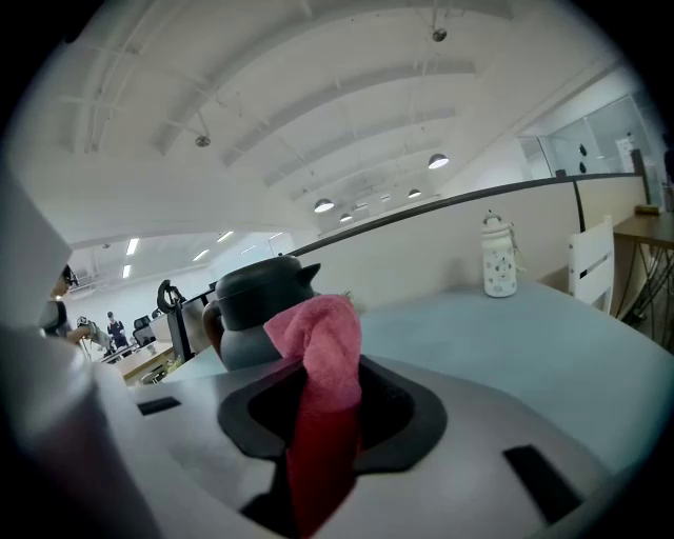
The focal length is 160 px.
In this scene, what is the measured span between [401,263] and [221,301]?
0.427m

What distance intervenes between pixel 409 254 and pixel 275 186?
186.87 inches

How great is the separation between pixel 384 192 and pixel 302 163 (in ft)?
10.977

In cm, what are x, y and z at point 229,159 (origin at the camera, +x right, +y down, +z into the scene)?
(-221.3, -237.7, 246.6)

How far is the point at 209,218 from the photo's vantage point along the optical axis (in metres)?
2.273

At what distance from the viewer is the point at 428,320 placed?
0.318 metres

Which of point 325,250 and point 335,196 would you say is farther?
point 335,196

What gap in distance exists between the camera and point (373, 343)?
311mm

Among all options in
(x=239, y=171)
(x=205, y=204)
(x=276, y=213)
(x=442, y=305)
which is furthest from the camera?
(x=276, y=213)

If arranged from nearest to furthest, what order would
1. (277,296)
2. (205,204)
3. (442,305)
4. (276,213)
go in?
(277,296)
(442,305)
(205,204)
(276,213)

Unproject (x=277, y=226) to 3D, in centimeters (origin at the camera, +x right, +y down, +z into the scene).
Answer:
(-163.5, -132.4, 414.2)

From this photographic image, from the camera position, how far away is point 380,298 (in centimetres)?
46.9

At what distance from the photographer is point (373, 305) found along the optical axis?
479 mm

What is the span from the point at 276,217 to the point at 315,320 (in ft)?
15.218

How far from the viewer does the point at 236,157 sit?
2.500m

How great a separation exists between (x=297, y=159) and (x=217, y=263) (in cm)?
491.8

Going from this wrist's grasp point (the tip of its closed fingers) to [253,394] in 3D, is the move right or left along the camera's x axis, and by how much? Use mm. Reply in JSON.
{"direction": "left", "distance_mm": 29}

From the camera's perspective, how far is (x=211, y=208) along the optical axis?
2305 millimetres

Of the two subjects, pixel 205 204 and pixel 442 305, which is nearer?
pixel 442 305

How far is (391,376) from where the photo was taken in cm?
7.2

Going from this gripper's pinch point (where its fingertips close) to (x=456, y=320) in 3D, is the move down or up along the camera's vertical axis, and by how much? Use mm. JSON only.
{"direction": "down", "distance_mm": 42}

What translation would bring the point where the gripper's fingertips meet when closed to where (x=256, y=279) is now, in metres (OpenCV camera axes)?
(-0.056, -0.049, 0.011)

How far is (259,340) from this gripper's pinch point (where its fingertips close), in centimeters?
5.5

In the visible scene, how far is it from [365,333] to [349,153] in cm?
465.5

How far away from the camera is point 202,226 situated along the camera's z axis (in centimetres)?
216.6

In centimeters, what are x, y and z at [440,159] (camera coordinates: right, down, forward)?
(229.9, -254.2, 266.4)

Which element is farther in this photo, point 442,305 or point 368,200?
point 368,200
